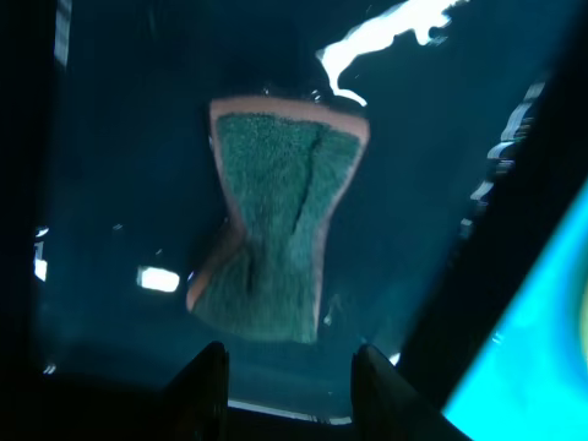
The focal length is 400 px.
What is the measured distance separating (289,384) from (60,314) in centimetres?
11.3

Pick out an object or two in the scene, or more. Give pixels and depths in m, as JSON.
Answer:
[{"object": "green sponge", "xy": [271, 221], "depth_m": 0.142}]

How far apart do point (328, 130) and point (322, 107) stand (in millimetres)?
20

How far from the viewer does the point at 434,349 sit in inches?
7.23

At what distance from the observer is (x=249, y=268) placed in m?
0.150

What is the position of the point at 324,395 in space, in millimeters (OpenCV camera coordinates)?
(16, 91, 207)

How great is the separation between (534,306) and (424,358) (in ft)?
0.200

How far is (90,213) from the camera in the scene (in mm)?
158

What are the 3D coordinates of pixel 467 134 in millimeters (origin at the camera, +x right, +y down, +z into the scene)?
(67, -34, 155)

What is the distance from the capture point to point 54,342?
7.17 inches

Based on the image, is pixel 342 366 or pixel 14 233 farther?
pixel 342 366

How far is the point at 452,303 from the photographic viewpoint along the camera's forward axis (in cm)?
17.7

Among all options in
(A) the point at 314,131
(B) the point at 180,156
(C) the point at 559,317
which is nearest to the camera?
(A) the point at 314,131

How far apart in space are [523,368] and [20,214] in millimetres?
247

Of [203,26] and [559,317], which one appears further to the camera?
[559,317]

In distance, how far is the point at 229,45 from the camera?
0.448 ft

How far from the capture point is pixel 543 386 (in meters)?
0.217

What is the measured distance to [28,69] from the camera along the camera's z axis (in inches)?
5.04
